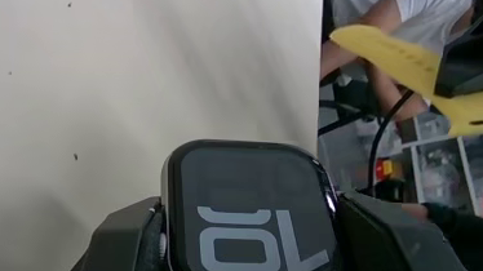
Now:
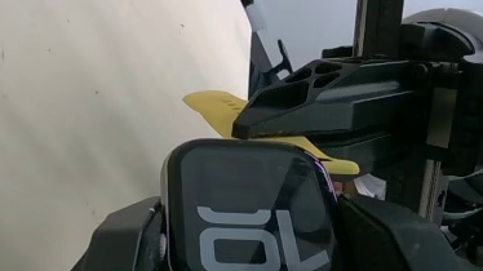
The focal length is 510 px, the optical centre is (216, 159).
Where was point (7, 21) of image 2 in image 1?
out of view
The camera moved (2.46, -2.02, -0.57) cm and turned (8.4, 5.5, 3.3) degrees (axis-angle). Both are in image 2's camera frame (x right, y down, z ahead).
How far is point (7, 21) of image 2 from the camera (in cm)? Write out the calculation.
Match in image 1: out of view, so can't triangulate
Estimated depth ≈ 18.7 cm
